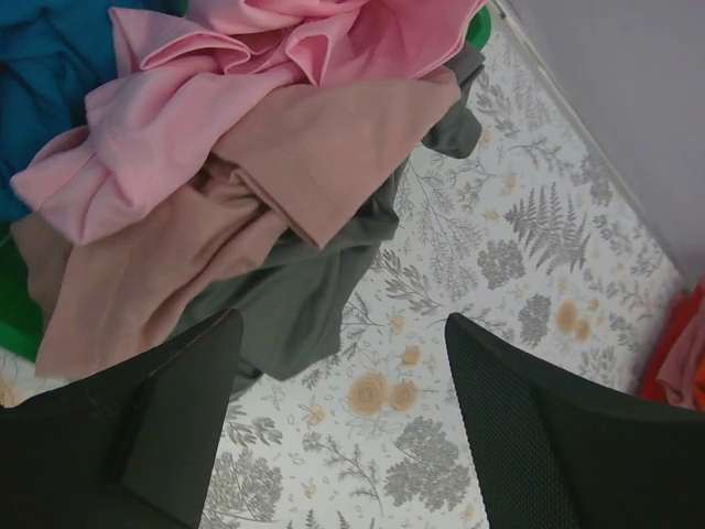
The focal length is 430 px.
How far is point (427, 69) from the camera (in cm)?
22.3
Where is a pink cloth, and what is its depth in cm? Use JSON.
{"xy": [288, 168], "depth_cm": 19.2}
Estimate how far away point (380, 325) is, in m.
0.39
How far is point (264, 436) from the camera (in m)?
0.34
